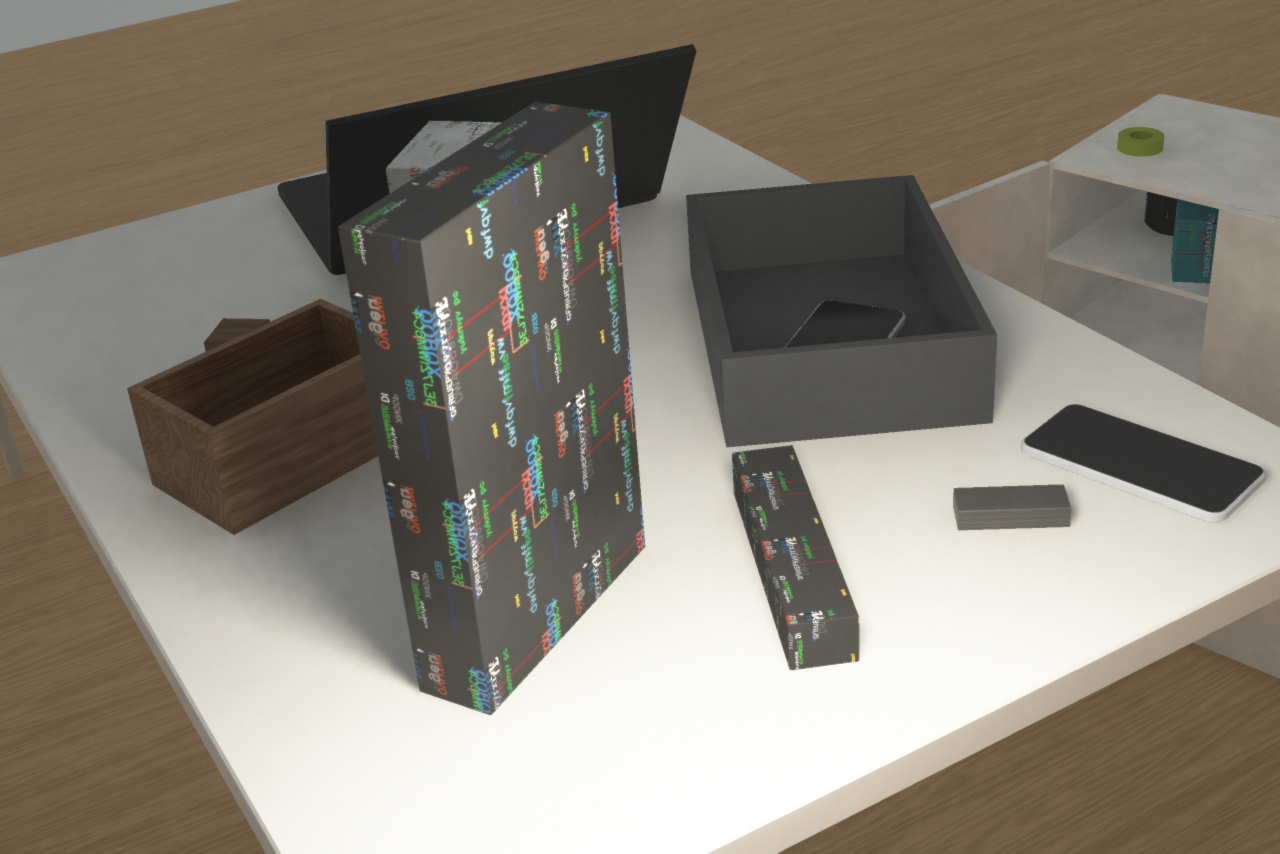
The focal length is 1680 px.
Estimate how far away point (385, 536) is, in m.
1.177
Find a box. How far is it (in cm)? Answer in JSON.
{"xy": [795, 559], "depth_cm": 106.0}
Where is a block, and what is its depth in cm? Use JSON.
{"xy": [1011, 507], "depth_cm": 112.7}
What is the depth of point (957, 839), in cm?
217.6
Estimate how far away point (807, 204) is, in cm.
146.7
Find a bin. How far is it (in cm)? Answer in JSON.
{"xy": [267, 436], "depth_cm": 118.5}
